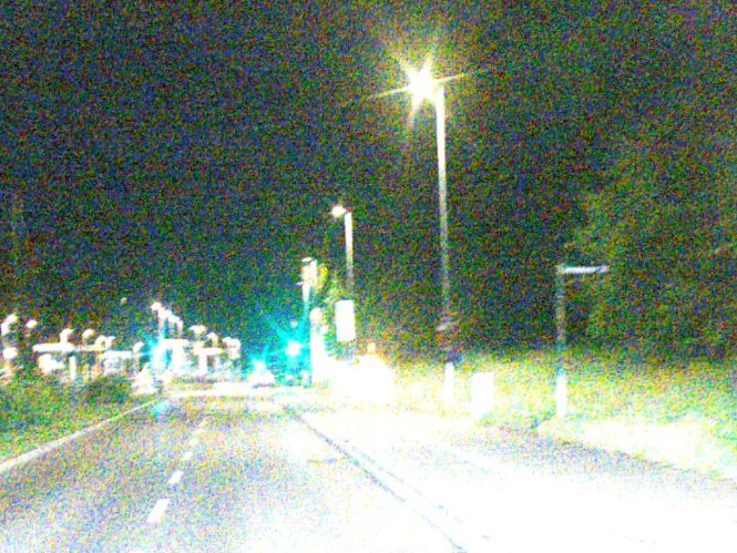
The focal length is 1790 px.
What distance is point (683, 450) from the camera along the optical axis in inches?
855

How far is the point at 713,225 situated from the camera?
41.0 m

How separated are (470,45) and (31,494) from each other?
53.8 meters

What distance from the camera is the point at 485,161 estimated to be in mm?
72480

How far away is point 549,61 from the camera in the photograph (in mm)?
74231

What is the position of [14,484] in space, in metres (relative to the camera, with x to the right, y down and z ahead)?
(-5.24, 2.94, 26.50)

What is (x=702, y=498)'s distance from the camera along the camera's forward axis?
17991mm

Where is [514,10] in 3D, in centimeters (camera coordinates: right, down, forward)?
(603, -1041, 7397)

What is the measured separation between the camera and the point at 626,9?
79223 millimetres

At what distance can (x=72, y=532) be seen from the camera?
18.1 meters

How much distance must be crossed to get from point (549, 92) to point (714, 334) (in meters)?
34.7

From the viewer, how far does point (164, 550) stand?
52.8ft

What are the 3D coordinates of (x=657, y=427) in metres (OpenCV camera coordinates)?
(3.88, 1.92, 23.89)

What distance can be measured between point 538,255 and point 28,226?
26361 millimetres

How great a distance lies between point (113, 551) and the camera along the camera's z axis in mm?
16191

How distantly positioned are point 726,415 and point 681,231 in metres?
16.5
